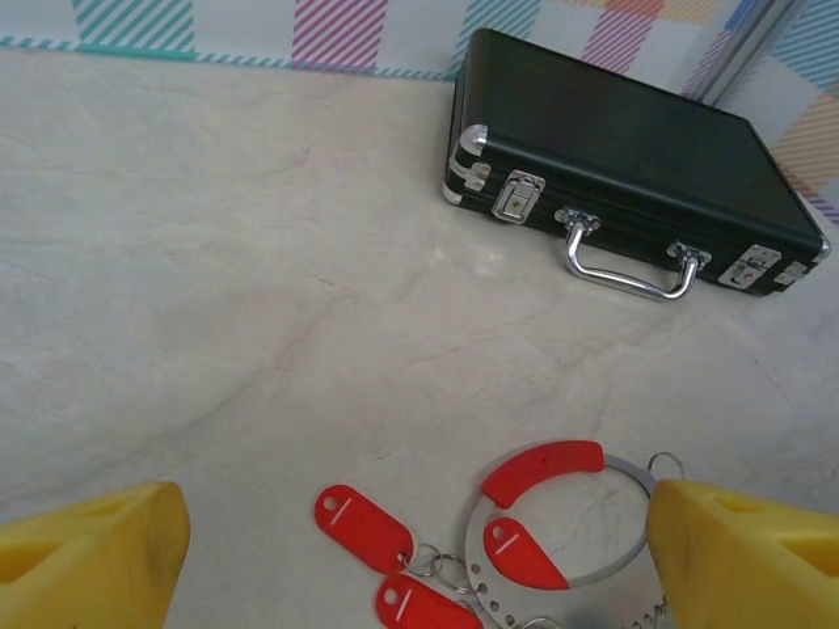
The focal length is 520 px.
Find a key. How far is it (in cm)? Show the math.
Position in the image: (363, 527)
Edge pixels: (318, 495), (408, 562)
Span in the image = √((408 − 318)² + (562 − 495)²) = 112 px
Real span ≈ 4.9 cm
Depth = focal length × real span / span in the image = 520 × 4.9 / 112 = 22.8 cm
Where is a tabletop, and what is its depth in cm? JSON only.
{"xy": [197, 262], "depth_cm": 30.0}
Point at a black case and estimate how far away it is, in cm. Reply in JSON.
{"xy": [629, 171], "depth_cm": 37.5}
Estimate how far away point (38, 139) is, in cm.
32.8
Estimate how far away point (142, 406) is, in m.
0.24
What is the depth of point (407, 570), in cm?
22.4
